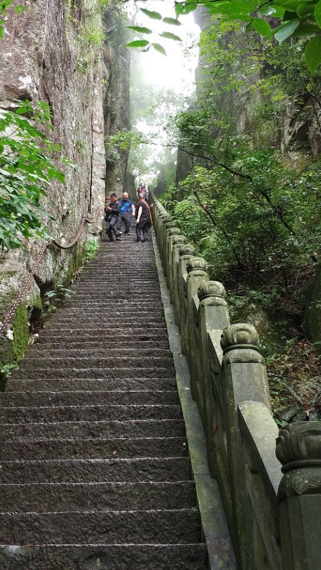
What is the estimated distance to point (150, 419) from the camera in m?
4.13

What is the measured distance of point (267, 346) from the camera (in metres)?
6.65

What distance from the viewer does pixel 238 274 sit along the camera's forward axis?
8.14 metres

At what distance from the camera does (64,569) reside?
263 cm

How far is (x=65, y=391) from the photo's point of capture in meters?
4.61

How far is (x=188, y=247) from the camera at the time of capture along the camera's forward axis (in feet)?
22.5

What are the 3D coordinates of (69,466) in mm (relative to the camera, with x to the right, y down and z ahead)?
(-633, 1259, 3464)

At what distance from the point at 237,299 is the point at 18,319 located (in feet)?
10.4

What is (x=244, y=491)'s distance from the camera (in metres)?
2.26

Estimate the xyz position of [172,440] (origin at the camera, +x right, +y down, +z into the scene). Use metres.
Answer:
(0.09, 1.17, 3.74)

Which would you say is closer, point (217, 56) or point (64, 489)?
point (64, 489)

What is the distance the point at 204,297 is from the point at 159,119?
90.6ft

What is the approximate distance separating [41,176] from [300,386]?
3.98 meters

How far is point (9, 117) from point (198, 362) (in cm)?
232

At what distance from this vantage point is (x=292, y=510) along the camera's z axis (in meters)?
1.49

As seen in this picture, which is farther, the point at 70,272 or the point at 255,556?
the point at 70,272

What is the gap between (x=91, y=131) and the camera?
14266mm

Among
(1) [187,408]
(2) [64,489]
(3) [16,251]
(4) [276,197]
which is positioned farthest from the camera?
(4) [276,197]

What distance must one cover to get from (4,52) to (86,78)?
19.2ft

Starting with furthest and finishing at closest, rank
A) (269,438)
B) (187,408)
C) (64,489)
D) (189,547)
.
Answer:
(187,408)
(64,489)
(189,547)
(269,438)

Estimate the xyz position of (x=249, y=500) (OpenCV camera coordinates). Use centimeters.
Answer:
(39, 94, 217)

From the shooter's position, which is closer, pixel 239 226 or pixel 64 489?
pixel 64 489

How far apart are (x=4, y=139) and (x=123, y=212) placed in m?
14.8
